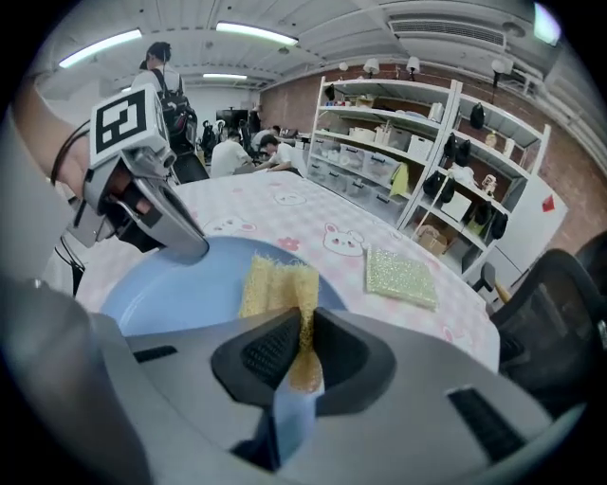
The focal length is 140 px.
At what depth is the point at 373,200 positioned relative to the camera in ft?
5.642

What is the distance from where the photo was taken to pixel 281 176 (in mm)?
481

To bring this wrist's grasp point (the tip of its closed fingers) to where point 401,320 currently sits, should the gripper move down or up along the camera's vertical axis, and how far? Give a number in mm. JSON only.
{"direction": "down", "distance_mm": 53}

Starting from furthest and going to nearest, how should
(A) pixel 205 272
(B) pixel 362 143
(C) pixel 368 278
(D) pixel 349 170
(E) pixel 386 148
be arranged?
(D) pixel 349 170 > (B) pixel 362 143 > (E) pixel 386 148 > (C) pixel 368 278 > (A) pixel 205 272

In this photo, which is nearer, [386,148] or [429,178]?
[429,178]

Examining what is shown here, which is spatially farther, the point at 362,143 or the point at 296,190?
the point at 362,143

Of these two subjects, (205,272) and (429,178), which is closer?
(205,272)

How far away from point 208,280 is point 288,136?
4.038 m

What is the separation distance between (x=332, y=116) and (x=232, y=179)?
2.935 meters

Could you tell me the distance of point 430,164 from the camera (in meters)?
1.094

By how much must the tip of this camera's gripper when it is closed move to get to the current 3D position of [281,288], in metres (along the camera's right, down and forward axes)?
(-0.016, -0.011, 0.007)

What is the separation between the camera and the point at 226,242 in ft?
0.513

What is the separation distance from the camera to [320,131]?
2.044m

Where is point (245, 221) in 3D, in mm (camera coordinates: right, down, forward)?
(-120, -32, 253)

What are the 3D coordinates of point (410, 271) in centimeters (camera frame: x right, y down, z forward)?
(16.3, 5.4, 19.9)

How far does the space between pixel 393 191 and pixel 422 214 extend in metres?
0.643

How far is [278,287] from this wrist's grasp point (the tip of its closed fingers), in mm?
23

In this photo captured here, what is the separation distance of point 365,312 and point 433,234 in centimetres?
187.1

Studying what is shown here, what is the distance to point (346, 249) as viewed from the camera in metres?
0.237

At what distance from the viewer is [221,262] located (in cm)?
14.8

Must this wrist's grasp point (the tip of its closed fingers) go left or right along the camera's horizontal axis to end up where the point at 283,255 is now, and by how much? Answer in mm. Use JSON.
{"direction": "left", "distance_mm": 23}

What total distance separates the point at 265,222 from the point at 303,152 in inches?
115.09

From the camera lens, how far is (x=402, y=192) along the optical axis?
4.794ft

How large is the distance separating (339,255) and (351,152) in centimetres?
195.9

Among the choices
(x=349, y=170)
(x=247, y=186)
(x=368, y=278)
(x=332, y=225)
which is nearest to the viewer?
(x=368, y=278)

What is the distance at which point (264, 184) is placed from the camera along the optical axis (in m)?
0.405

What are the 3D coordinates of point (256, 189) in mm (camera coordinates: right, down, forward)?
(-144, -132, 366)
